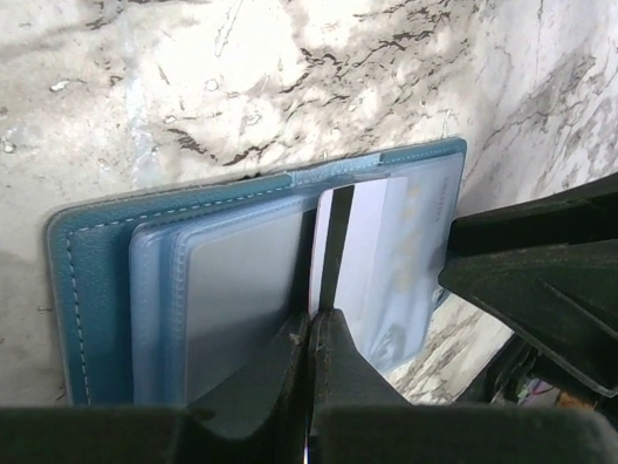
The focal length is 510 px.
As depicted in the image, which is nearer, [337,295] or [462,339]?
[337,295]

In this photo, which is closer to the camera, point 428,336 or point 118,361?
point 118,361

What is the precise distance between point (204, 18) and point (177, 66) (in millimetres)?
11

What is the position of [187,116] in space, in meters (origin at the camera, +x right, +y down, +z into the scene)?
(-0.025, -0.024, 0.108)

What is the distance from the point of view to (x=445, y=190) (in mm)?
200

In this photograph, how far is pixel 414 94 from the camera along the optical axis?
16.8 centimetres

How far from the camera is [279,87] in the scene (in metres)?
0.124

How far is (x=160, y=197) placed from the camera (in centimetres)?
11.0

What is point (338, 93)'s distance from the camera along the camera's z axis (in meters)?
0.140

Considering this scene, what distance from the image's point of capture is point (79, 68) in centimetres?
9.0

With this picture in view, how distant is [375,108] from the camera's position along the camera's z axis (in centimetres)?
15.5

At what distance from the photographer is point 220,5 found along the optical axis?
0.105m

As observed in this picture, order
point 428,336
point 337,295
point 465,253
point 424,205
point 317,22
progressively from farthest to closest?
point 428,336 > point 465,253 > point 424,205 > point 337,295 > point 317,22

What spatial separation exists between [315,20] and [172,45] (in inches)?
1.58

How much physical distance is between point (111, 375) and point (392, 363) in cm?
12.6

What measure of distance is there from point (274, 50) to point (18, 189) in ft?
0.202

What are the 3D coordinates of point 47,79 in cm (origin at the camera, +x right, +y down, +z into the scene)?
(-4.3, -2.5, 8.7)
